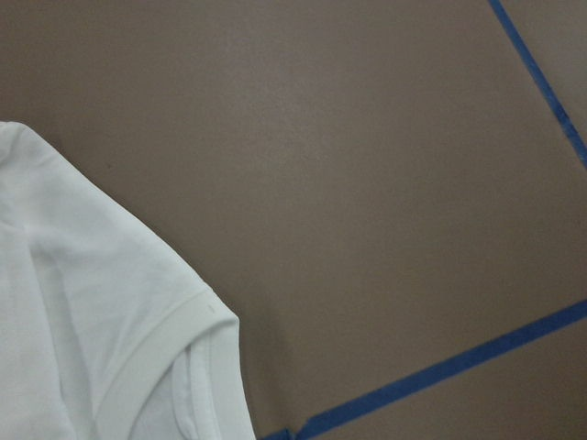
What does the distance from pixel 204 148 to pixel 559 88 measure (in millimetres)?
277

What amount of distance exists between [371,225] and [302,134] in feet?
0.261

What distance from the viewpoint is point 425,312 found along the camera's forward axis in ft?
0.866

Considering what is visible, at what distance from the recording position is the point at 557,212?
29.6 centimetres

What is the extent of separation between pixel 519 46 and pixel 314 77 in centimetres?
17.3

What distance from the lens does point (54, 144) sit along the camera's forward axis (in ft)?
0.900

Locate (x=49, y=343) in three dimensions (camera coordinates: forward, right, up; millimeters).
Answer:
(235, -136, -69)

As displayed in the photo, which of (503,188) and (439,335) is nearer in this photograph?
(439,335)

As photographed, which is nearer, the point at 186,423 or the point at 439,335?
the point at 186,423

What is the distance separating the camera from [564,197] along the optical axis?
30.1 centimetres

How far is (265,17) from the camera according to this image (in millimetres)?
324

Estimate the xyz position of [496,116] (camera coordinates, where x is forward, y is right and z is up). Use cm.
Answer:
(31.6, 15.1, 7.6)

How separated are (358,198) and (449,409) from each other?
0.455ft

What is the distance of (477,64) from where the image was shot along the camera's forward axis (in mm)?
330

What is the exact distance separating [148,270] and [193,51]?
16.2 centimetres

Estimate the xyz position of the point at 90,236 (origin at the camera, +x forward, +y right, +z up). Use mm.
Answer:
(257, -124, -11)

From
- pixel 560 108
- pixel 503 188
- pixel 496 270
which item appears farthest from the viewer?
pixel 560 108

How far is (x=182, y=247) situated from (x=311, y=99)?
0.455 feet

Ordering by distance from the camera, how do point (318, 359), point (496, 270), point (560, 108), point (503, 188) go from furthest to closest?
point (560, 108), point (503, 188), point (496, 270), point (318, 359)

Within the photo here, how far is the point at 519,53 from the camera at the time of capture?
339mm

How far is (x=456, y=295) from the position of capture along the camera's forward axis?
26.9 cm

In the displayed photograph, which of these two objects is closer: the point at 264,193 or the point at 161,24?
the point at 264,193

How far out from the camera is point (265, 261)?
26.4cm
